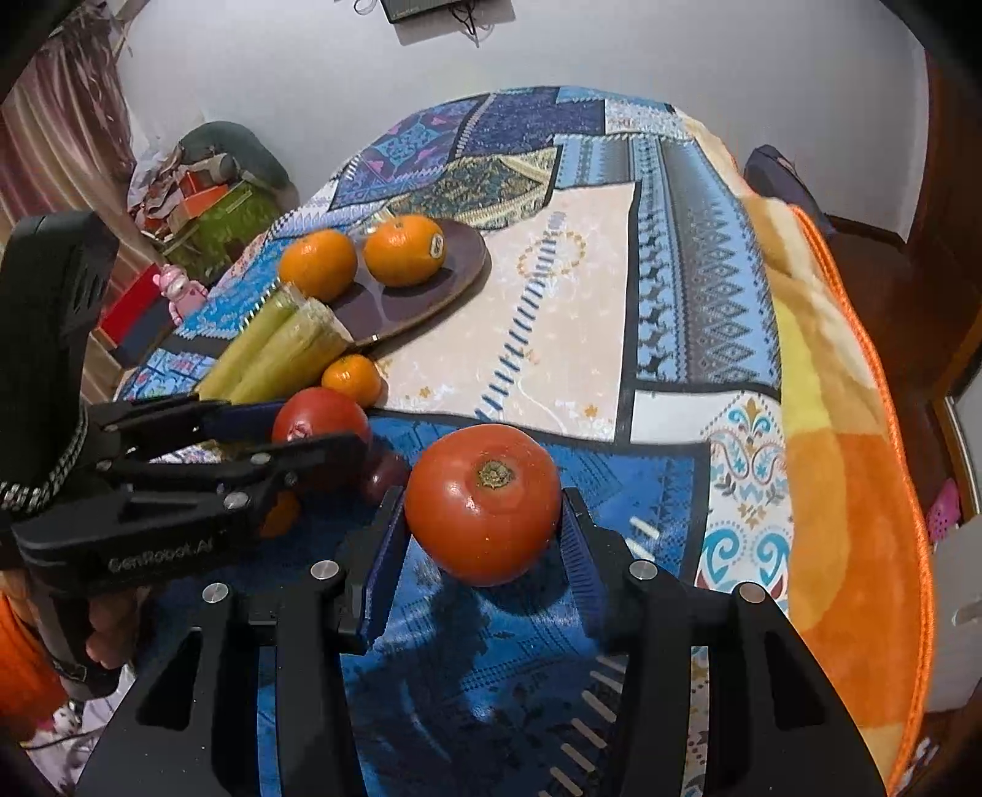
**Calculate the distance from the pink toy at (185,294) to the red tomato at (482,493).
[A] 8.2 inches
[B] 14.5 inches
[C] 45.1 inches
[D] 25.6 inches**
C

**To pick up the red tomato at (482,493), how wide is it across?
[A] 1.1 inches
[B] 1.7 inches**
B

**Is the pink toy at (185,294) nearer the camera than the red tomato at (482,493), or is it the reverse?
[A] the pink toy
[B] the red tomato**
B

